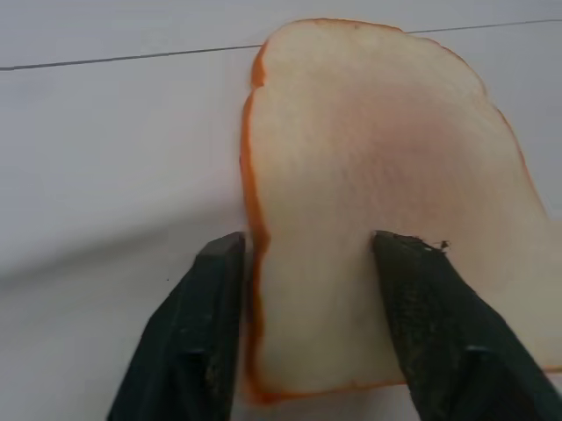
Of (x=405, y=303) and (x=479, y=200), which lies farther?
(x=479, y=200)

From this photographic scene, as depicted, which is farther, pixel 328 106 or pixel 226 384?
pixel 328 106

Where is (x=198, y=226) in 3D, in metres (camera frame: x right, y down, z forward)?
(-0.024, 0.004, 0.101)

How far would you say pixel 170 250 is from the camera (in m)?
0.099

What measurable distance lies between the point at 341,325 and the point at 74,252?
76 mm

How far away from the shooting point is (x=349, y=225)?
0.105 metres

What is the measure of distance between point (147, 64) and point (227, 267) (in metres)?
0.094

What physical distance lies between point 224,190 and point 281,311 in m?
0.039

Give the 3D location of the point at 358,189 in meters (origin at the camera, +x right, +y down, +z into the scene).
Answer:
(0.025, -0.007, 0.112)

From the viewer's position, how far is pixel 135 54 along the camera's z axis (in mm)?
132

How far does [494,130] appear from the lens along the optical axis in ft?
0.469

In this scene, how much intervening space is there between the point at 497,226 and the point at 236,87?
10.5 cm

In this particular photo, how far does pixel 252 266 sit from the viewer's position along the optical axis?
0.097 m

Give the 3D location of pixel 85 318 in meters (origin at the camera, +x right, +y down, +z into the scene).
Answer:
(-0.051, 0.028, 0.090)

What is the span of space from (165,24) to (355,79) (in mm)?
80

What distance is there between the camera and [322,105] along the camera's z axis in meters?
0.121

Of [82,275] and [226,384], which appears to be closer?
[226,384]

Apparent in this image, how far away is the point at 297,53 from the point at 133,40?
0.214 feet

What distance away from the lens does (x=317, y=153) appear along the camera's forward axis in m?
0.113

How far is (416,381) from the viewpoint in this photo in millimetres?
71

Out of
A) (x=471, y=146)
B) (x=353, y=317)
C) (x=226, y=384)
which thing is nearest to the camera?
(x=226, y=384)

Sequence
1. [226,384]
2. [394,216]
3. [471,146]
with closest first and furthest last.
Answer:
[226,384], [394,216], [471,146]

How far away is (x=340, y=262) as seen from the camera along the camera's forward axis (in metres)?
0.099
